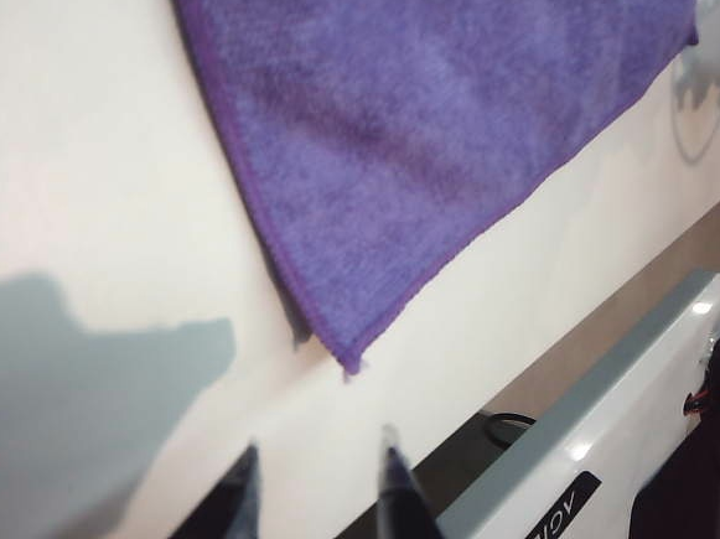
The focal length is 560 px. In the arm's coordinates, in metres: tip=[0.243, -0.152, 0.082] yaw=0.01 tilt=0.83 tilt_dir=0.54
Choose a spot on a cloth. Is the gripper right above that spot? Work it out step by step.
Cloth: pixel (397, 89)
Where the gripper would land: (179, 378)
Gap right in the picture ≈ 0.058 m
Gap up in the picture ≈ 0.073 m
Picture right, in the arm's axes = (cos(yaw), sin(yaw)) = (cos(0.01), sin(0.01)) = (1.000, 0.010)
Picture up, in the arm's axes = (-sin(yaw), cos(yaw)) = (-0.010, 1.000)
Move = gap right * picture right + gap up * picture up = 0.058 * (1.000, 0.010) + 0.073 * (-0.010, 1.000) = (0.057, 0.074) m
New position = tip + move = (0.243, -0.152) + (0.057, 0.074) = (0.300, -0.078) m
Distance to move = sqrt(0.057^2 + 0.074^2) = 0.093 m
Lined up (within 0.02 m)? 0.093 >= 0.02, so no
